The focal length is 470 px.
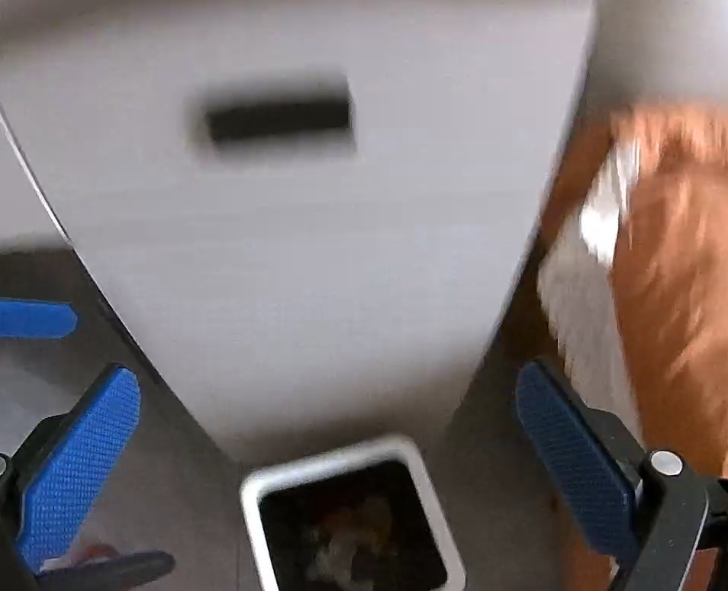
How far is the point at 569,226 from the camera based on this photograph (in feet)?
1.418

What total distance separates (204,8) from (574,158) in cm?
37.9

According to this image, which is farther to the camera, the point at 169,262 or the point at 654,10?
the point at 654,10

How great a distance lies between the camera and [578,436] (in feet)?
0.280

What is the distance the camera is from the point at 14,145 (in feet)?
0.638

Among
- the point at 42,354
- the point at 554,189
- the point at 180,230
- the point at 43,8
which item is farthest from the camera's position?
the point at 42,354

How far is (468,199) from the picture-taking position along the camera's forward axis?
27.7cm

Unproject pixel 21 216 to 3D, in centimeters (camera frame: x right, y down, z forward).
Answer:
(-22.2, -4.5, 24.2)

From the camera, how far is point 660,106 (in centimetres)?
38.1

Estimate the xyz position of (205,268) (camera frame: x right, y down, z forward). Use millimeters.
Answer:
(-107, -17, 305)

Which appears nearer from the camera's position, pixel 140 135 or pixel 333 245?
pixel 140 135

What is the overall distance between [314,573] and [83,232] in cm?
43.6

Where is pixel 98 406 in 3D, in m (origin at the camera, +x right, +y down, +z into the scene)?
(-0.055, 0.025, 0.086)

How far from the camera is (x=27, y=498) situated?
58 mm

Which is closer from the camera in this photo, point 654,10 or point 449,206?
point 449,206

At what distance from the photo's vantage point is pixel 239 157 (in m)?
0.229

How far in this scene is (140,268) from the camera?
29.7 cm

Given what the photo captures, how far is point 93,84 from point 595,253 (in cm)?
44.0

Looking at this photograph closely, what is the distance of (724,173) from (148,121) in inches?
23.68

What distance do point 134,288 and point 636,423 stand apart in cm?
44.5

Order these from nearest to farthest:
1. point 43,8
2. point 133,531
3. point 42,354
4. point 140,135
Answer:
point 43,8
point 140,135
point 133,531
point 42,354

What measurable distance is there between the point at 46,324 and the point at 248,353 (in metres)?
0.266

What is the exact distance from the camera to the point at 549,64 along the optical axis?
0.198m
